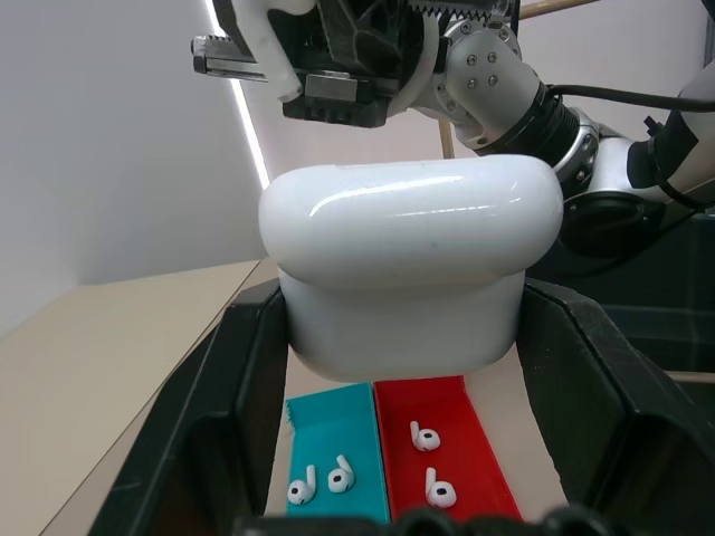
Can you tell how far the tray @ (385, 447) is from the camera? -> 10.8 inches.
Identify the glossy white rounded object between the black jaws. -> It looks like a charging case for wireless earbuds.
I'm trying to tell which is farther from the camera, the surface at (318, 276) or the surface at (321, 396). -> The surface at (321, 396).
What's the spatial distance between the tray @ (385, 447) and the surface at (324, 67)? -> 8.7 inches.
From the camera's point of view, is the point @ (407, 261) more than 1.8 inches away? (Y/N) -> Y.
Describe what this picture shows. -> A gripper's black jaws hold a glossy white rounded case above a teal tray and a red tray with white earbuds in them, with a robot arm in the background.
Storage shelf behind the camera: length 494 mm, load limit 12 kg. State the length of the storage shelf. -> 494 mm
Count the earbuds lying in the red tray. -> There are two earbuds in the red tray.
